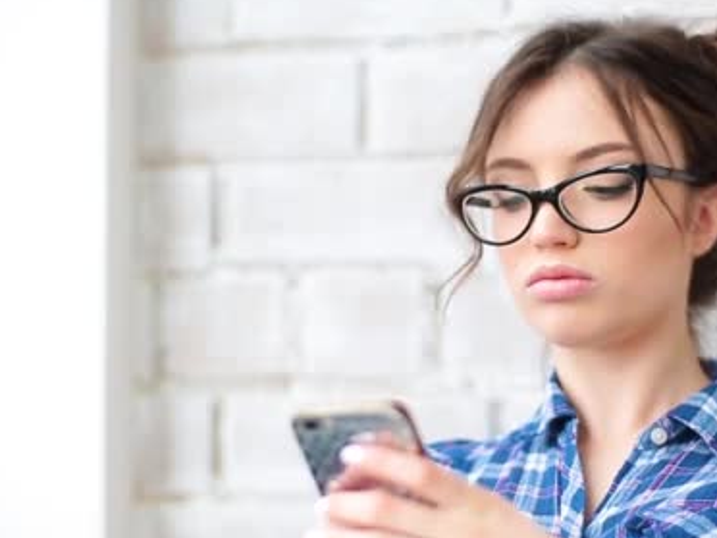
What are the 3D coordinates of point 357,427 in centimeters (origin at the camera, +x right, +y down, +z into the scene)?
(0, 9, 58)

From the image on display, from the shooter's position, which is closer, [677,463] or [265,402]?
[677,463]

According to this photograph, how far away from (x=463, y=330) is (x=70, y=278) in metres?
0.40

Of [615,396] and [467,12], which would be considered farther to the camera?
[467,12]

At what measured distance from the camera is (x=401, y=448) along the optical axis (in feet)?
1.91

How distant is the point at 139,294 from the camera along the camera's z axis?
45.6 inches

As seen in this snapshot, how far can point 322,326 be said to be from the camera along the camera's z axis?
1.11 metres

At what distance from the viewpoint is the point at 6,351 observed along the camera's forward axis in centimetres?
109

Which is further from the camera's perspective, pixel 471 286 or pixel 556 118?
pixel 471 286

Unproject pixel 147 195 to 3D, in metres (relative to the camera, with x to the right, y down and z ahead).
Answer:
(-0.23, -0.08, 1.16)

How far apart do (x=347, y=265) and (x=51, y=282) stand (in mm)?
302

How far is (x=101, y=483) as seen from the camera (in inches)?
42.4

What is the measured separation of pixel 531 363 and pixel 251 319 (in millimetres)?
301

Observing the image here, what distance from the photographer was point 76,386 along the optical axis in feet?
3.55

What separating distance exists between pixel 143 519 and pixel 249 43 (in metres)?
0.53

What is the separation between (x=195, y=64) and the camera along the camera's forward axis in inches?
45.4

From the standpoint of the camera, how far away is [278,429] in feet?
3.65

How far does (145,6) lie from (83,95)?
0.48 ft

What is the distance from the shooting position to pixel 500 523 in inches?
22.9

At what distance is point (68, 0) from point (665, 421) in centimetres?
72

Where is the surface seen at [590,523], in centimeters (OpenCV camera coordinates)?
(18, 20, 81)
